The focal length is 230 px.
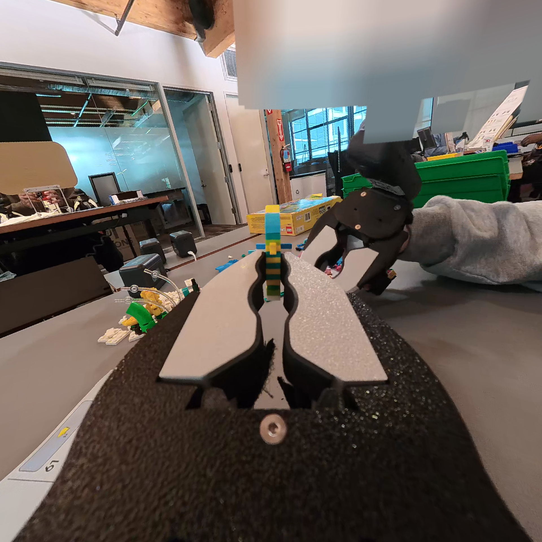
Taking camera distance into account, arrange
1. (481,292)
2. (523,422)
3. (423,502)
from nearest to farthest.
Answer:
(423,502) → (523,422) → (481,292)

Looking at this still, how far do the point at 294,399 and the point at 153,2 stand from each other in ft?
16.791

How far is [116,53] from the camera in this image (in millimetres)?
3030

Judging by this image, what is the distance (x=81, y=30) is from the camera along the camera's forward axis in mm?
2764

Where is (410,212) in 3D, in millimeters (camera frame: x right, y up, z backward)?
(141, 59, -230)

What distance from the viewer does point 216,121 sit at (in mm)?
4257

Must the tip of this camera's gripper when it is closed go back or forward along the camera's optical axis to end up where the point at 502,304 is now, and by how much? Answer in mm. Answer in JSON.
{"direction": "forward", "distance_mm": 94}

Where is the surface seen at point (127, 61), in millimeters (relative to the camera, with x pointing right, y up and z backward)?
(-1967, 2874, -3123)

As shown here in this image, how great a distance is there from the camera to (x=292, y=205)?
744 millimetres

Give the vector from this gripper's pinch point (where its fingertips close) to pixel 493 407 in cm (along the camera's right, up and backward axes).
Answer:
(14.6, -9.9, -0.5)

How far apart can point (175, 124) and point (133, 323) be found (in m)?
4.824

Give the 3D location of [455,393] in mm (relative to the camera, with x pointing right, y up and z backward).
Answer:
(131, -87, -161)

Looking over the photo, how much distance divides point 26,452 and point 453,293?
1.405ft

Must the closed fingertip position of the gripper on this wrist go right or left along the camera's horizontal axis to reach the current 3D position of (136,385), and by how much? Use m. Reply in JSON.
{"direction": "left", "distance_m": 0.036}

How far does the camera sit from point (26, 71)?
2553 millimetres

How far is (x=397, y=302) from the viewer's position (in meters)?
0.271

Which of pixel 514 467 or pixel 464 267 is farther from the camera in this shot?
pixel 464 267

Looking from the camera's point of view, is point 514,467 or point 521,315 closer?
point 514,467

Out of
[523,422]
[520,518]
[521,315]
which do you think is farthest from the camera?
[521,315]

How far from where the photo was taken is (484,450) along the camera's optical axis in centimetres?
12.9

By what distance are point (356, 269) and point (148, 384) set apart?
0.212 m

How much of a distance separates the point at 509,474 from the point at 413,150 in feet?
11.670

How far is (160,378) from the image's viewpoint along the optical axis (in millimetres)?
63

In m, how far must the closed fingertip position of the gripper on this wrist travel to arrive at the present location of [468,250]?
0.257

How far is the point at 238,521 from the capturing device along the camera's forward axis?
38 mm
